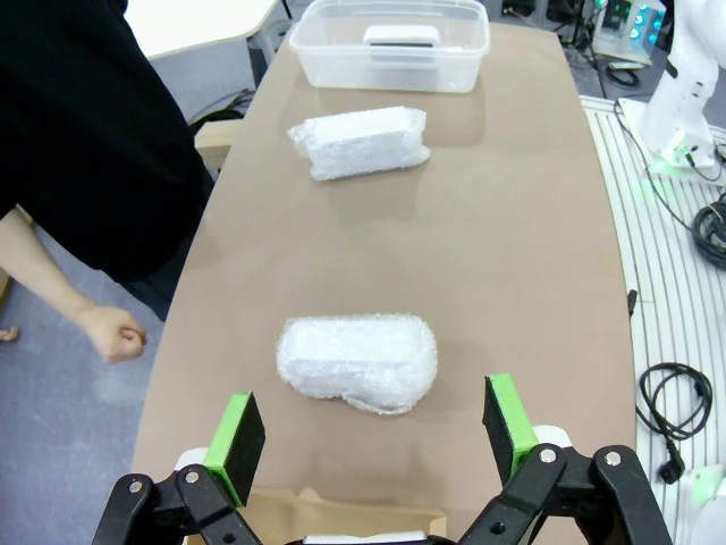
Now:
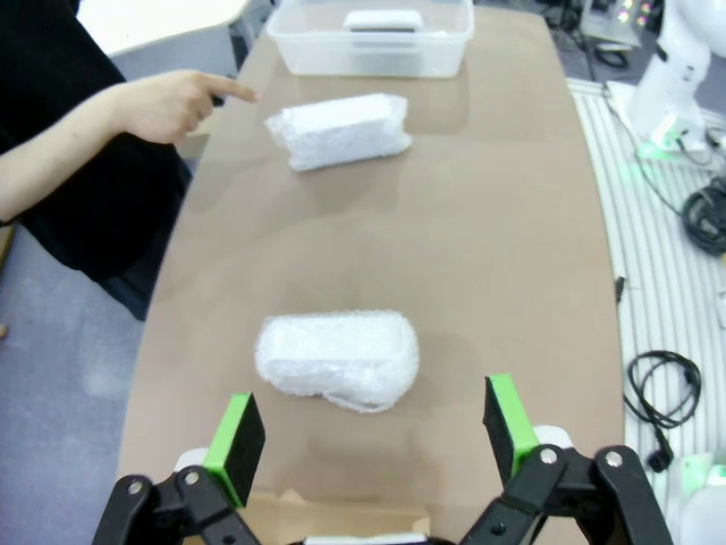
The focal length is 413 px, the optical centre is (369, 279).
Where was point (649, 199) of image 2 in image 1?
[660, 214]
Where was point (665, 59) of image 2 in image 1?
[675, 76]
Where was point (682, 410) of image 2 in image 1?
[693, 422]
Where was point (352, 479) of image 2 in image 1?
[368, 481]
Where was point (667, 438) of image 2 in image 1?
[678, 450]
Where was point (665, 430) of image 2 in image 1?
[676, 442]
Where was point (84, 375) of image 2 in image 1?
[95, 380]
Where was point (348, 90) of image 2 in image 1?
[368, 103]
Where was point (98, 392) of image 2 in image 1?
[109, 398]
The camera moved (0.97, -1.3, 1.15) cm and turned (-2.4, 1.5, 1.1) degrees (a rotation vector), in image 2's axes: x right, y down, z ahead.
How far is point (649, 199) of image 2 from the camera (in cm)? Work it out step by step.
Match in image 1: (660, 214)
Lens distortion: too large to triangulate
Depth ≈ 66.6 cm
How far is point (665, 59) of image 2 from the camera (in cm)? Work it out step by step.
Match in image 1: (675, 76)
Lens distortion: too large to triangulate
Depth ≈ 55.6 cm
